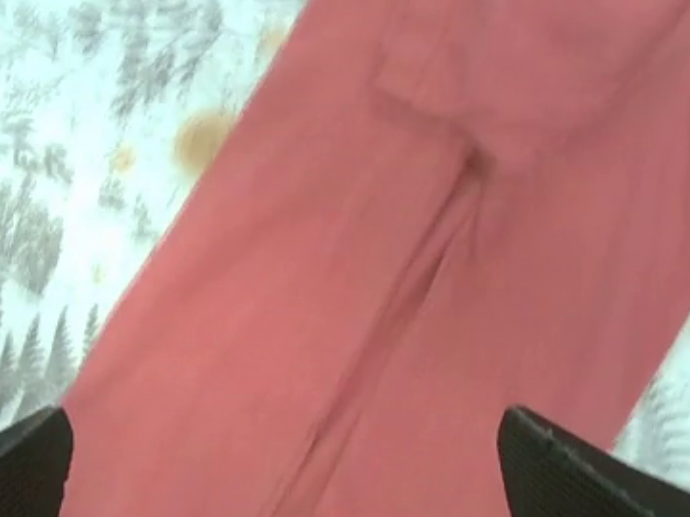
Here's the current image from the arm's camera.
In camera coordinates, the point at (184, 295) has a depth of four hundred one millimetres.
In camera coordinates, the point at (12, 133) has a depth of four hundred forty-seven millimetres.
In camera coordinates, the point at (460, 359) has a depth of three hundred sixty-seven millimetres.
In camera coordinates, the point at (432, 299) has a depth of three hundred seventy-six millimetres.
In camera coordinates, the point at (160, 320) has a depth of four hundred one millimetres.
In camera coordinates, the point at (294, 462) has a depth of three hundred seventy millimetres.
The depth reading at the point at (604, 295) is three hundred sixty-one millimetres.
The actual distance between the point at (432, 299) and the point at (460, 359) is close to thirty-three millimetres.
